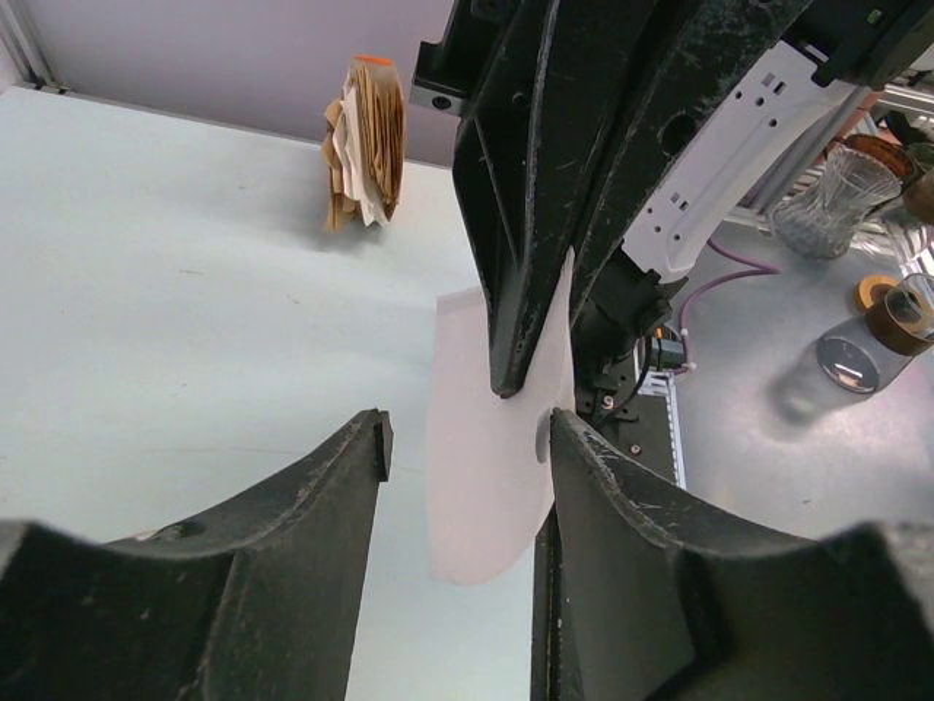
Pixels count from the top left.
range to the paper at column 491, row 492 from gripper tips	4.7 cm
